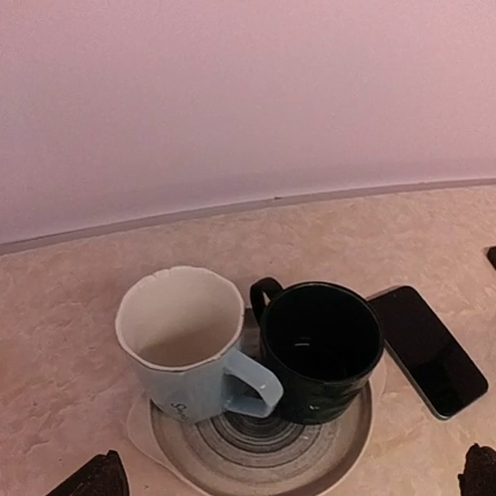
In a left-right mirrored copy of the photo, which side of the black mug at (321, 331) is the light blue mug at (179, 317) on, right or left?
right
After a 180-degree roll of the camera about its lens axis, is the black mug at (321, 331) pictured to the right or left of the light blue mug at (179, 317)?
left
